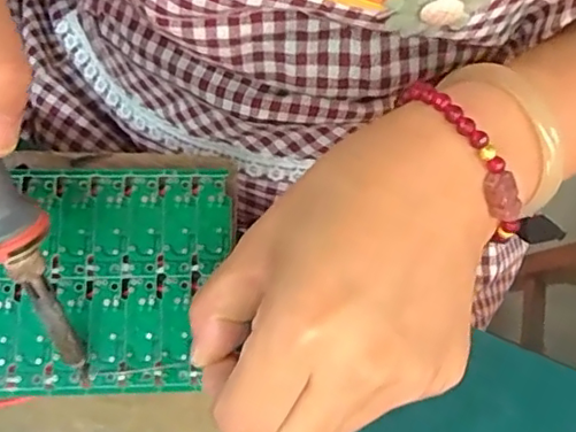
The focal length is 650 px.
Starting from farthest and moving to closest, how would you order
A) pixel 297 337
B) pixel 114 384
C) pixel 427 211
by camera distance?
pixel 114 384 > pixel 427 211 > pixel 297 337

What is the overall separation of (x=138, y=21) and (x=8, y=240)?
179 mm

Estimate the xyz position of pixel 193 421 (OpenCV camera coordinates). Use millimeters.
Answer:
(-38, 82, 262)

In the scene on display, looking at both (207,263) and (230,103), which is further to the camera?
(230,103)

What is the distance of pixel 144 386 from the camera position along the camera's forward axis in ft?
0.842

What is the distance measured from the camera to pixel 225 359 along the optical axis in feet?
0.735

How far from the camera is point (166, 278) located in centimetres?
26.6

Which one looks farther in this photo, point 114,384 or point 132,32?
point 132,32

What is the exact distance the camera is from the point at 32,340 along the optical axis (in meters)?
0.256

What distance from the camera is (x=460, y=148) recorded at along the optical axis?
21.3 centimetres

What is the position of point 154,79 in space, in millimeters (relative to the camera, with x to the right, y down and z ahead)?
(-74, -76, 356)

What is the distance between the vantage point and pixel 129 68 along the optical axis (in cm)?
36.2

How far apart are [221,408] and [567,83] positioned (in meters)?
0.166

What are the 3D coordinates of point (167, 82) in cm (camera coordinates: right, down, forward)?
(-6.6, -7.4, 35.3)

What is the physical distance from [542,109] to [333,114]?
0.133m

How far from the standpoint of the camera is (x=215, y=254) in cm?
27.0

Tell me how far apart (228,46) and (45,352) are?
151mm

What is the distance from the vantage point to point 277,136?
355 millimetres

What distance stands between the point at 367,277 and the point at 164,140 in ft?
0.732

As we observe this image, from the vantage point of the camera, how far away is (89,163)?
0.295 m

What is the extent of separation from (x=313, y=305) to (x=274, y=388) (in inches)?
1.14

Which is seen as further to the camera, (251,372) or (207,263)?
(207,263)

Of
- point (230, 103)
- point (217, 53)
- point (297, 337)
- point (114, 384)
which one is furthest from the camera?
point (230, 103)
